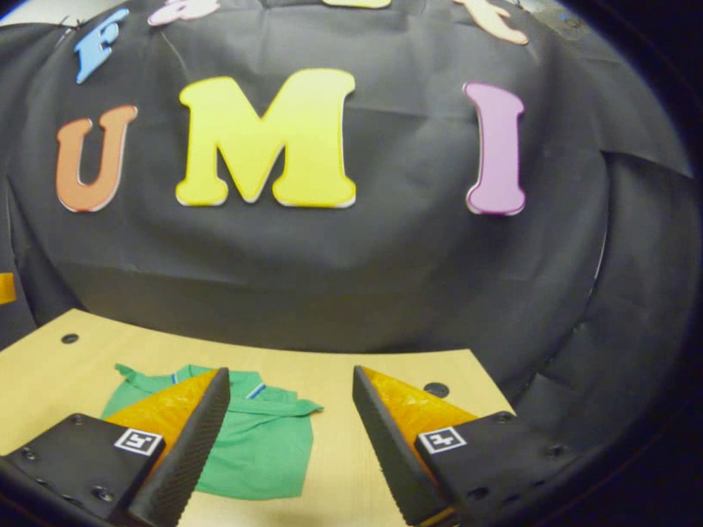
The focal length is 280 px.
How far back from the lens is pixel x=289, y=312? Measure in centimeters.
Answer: Somewhere near 54.5 centimeters.
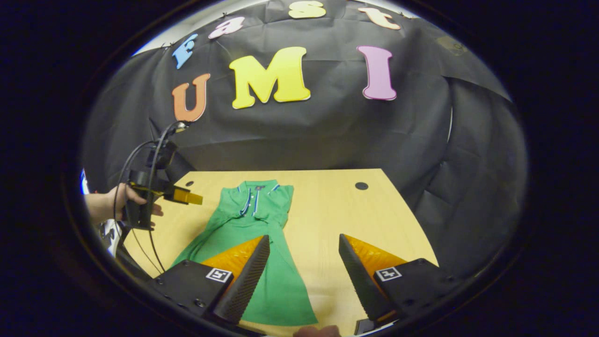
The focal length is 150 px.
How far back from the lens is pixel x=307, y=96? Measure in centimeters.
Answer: Somewhere near 53.3 centimeters.
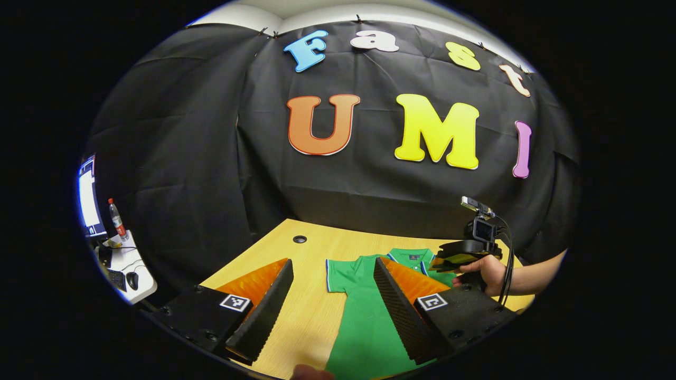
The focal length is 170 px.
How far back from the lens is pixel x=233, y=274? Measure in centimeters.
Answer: Somewhere near 35.3 centimeters.
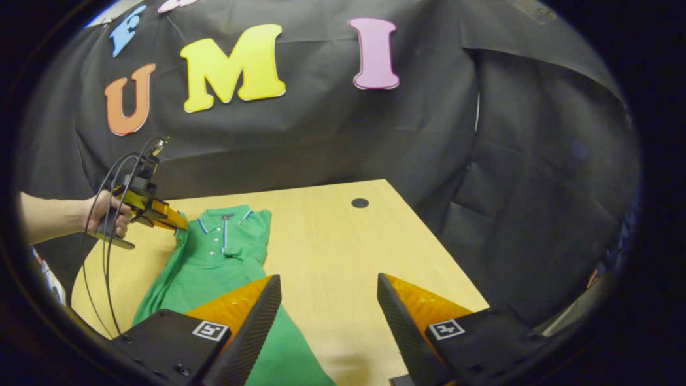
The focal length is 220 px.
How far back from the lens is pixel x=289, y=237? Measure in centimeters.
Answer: Somewhere near 49.6 centimeters.
